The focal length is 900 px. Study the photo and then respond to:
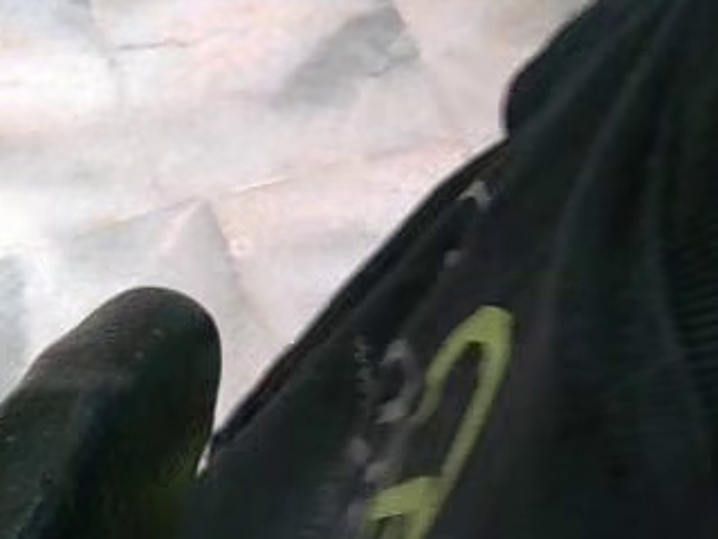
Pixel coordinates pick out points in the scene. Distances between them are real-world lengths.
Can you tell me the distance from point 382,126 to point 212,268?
0.772 feet

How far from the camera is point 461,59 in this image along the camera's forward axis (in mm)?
988

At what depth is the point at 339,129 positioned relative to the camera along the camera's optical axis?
0.928 m

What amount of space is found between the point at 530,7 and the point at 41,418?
104.0 cm

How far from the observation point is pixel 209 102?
3.009 ft

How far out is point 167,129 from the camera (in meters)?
0.897

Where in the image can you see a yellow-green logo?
(400, 501)

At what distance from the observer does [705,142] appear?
0.283 ft

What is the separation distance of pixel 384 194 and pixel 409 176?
34 mm

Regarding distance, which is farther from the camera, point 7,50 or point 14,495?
point 7,50

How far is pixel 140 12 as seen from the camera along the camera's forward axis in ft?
3.111

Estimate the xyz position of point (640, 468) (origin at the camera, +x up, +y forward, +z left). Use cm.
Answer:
(-2.1, 9.0, -2.9)

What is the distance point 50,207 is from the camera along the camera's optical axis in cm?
84.6

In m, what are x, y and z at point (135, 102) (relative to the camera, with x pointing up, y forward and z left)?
(0.161, 0.905, 0.215)

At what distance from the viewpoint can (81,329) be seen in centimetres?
9.2

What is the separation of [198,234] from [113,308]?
2.524 feet
